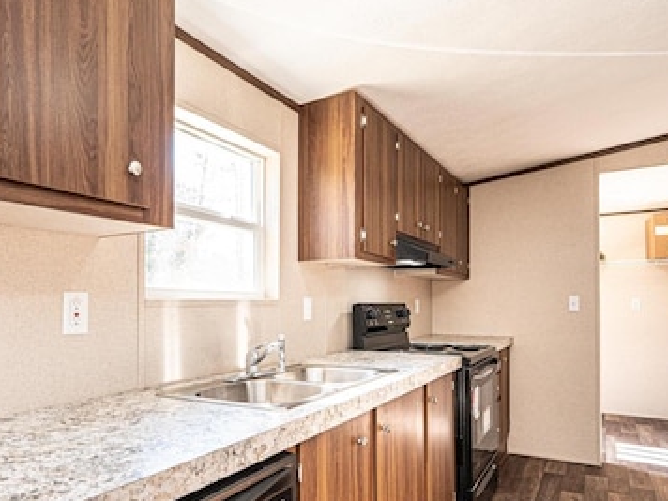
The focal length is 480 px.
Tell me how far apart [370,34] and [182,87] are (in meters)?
0.74

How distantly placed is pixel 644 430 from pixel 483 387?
2737mm

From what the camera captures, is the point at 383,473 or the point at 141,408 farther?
the point at 383,473

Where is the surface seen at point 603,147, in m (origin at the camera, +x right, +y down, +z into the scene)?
(1.94, -0.73, 3.75)

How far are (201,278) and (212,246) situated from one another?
0.16 m

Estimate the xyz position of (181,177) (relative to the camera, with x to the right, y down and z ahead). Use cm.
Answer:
(-61, -28, 191)

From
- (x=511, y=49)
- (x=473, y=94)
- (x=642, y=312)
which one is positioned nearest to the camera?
(x=511, y=49)

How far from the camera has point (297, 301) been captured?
238 cm

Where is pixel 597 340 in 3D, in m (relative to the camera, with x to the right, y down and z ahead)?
(1.97, 0.70, 3.73)

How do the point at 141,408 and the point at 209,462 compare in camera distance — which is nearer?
the point at 209,462

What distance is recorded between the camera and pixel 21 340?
1189 mm

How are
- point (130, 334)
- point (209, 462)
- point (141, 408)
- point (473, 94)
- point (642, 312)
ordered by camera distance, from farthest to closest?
point (642, 312) → point (473, 94) → point (130, 334) → point (141, 408) → point (209, 462)

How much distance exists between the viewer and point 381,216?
2.61 metres

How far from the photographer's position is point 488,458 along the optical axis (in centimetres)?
294

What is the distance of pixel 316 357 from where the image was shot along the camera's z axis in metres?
2.42

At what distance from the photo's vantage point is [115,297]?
1.46 metres

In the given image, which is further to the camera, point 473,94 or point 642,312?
point 642,312

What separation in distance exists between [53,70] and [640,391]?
5.69 m

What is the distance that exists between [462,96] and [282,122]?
94 centimetres

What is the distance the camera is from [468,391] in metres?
2.58

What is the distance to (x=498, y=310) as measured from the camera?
4.16 m

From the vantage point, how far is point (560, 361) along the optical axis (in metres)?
3.84

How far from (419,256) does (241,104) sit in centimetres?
137
